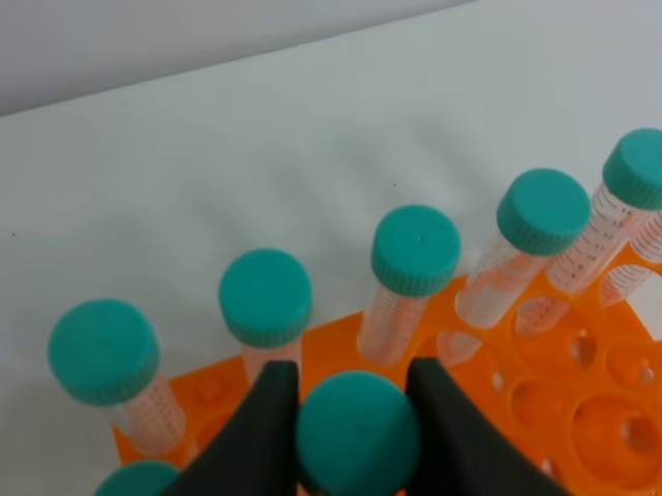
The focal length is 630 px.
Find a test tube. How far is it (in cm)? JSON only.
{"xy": [265, 295], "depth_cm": 13.5}
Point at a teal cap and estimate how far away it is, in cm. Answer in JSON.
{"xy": [101, 345], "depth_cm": 12.5}
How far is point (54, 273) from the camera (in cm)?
25.9
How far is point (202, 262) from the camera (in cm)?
26.4
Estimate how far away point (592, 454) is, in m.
0.195
